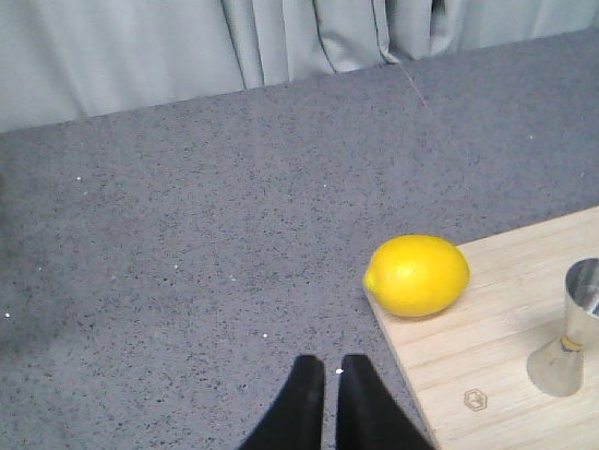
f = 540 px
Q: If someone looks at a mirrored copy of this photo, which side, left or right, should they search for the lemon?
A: left
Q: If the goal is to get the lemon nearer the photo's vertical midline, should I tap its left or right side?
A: right
